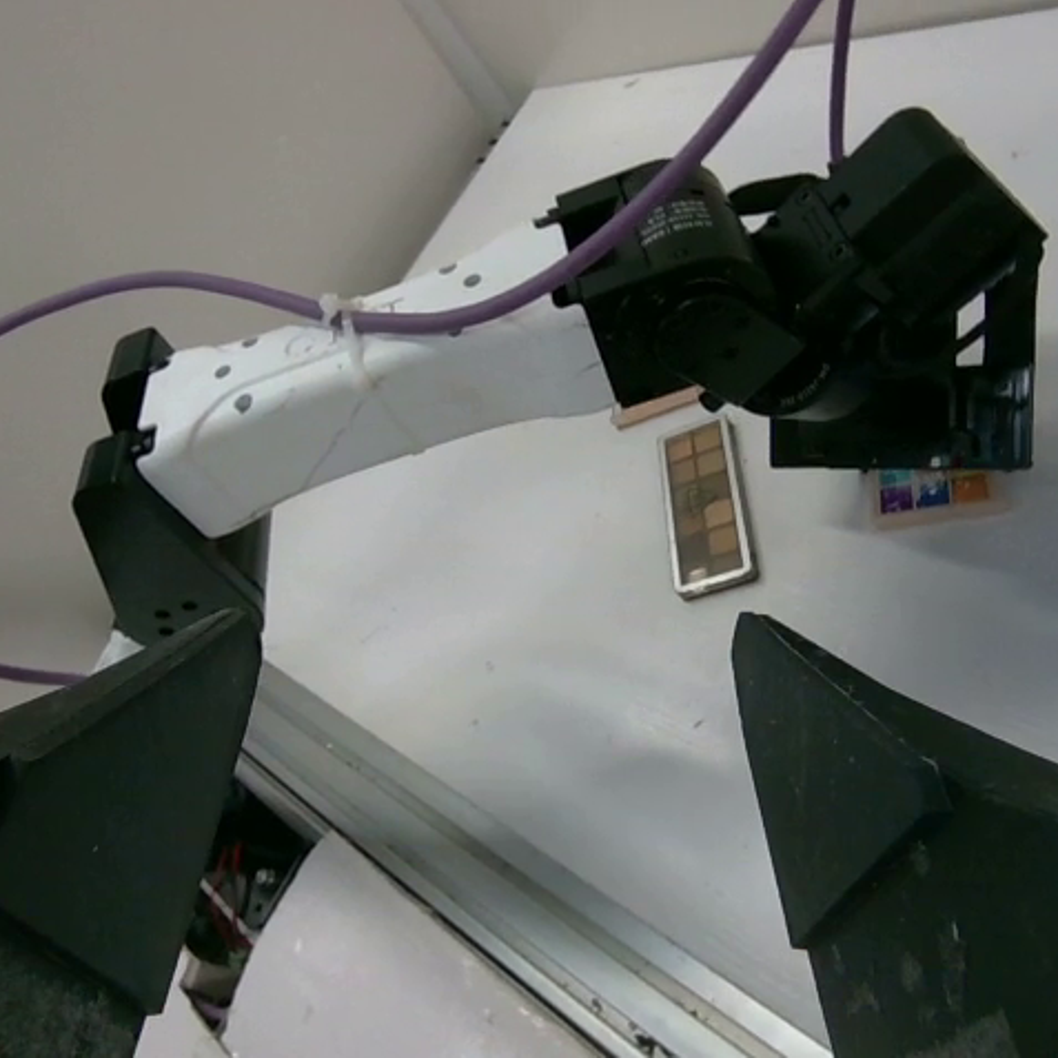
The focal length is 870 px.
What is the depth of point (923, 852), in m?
0.078
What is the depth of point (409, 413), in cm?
31.9
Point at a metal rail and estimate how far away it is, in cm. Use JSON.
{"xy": [529, 883], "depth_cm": 51.3}
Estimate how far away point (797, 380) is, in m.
0.336
